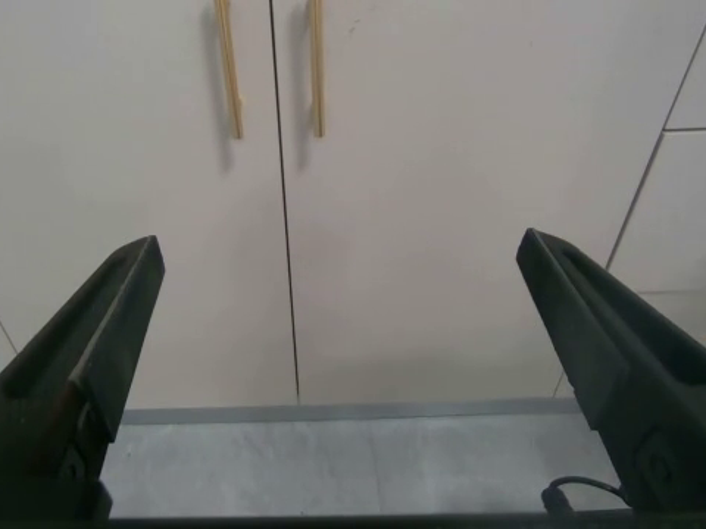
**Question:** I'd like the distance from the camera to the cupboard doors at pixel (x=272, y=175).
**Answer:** It's about 51.1 cm away.

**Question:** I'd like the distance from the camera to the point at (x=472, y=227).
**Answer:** It's about 57.7 cm away.

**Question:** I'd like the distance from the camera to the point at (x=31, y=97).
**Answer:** It's about 43.4 cm away.

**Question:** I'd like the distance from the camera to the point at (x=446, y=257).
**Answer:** It's about 60.2 cm away.

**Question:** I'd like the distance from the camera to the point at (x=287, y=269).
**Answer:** It's about 59.1 cm away.

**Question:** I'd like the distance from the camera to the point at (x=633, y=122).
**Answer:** It's about 51.9 cm away.

